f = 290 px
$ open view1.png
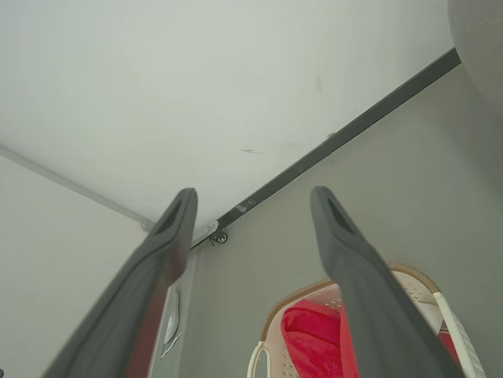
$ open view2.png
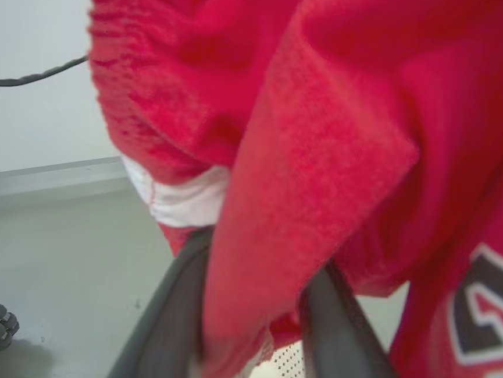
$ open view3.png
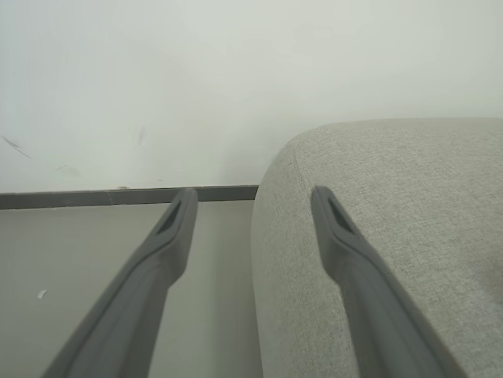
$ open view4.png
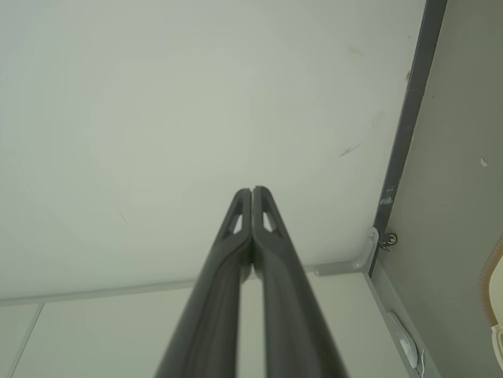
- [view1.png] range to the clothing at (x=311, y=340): 0.404 m
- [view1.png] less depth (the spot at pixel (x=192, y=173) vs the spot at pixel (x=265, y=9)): the spot at pixel (x=265, y=9)
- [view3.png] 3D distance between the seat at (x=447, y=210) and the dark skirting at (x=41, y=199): 0.762 m
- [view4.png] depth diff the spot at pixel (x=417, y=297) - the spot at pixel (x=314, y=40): 0.257 m
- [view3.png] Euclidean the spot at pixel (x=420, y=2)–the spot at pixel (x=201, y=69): 0.372 m
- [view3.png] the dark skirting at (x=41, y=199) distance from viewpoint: 0.644 m
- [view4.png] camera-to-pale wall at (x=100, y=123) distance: 0.657 m
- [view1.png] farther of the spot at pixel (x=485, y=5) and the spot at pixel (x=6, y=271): the spot at pixel (x=6, y=271)
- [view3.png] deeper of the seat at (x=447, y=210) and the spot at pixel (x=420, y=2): the spot at pixel (x=420, y=2)
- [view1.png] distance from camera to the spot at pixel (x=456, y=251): 0.473 m
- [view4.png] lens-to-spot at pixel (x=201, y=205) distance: 0.848 m
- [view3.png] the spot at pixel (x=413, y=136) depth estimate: 0.298 m
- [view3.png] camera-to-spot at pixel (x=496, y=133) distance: 0.300 m
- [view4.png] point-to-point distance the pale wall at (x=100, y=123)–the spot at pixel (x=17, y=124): 0.189 m
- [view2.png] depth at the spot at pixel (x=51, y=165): 0.706 m
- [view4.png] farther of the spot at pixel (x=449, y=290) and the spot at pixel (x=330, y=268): the spot at pixel (x=330, y=268)
